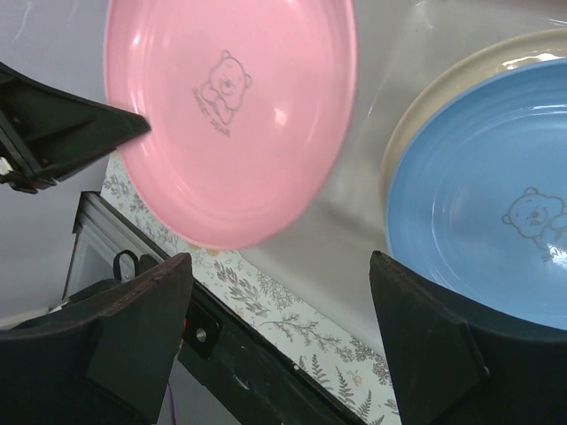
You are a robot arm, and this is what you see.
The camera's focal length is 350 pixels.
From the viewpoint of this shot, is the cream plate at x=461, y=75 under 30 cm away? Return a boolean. true
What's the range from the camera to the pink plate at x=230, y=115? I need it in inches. ~8.4 in
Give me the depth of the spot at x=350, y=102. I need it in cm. ~14.6 cm
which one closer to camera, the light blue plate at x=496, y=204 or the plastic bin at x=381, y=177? the light blue plate
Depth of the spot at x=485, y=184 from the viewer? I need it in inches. ~9.7 in
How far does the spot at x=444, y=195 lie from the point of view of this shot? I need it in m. ~0.259 m
